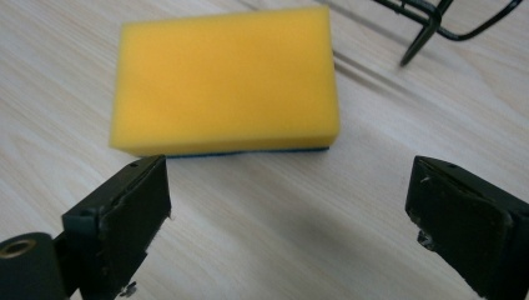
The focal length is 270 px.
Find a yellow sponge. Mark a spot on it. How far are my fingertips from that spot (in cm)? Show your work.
Where the fingertips would meet: at (285, 170), depth ~ 11.2 cm
Yellow sponge: at (226, 85), depth ~ 13.1 cm
Forward = object depth - fingertip depth = 13.1 - 11.2 = 1.9 cm
Right of the fingertips ~ -2.7 cm
Down from the fingertips ~ -4.0 cm
Total distance = sqrt(forward**2 + right**2 + down**2) = sqrt(1.9**2 + (-2.7)**2 + (-4.0)**2) = 5.2 cm
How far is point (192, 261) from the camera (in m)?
0.147
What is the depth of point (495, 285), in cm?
6.0
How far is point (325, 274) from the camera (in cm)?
14.0
